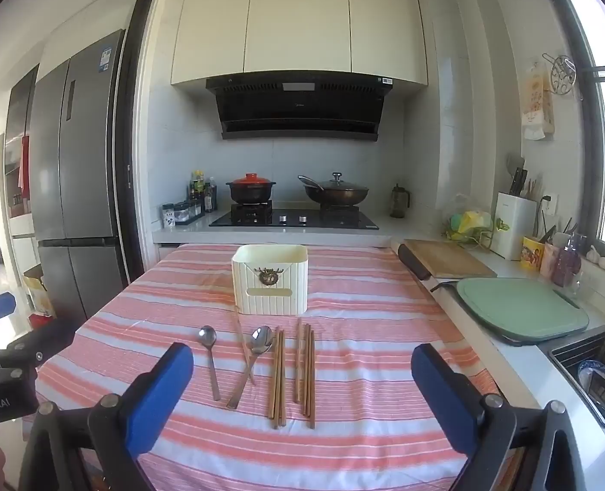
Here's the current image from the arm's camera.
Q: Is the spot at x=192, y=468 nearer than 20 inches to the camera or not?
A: Yep
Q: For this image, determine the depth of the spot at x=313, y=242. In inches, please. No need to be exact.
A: 41 inches, roughly.
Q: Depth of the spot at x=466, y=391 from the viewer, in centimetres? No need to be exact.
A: About 7 centimetres from the camera.
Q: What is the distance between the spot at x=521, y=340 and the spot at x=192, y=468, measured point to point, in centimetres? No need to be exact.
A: About 56 centimetres.
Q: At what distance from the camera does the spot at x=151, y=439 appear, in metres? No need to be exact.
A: Estimated at 0.06 metres.
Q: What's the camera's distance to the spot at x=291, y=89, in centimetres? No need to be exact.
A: I'd say 118 centimetres.
